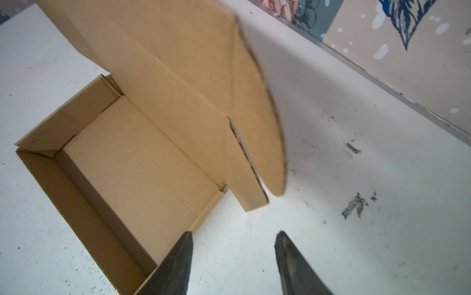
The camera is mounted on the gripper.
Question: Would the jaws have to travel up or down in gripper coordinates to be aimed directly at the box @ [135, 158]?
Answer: down

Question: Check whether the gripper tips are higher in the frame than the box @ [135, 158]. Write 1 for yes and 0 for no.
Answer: 0

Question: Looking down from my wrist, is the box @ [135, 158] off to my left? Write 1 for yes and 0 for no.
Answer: 1

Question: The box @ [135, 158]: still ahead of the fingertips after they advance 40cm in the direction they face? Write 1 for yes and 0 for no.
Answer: 0

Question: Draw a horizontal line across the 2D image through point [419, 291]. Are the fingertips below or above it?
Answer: above

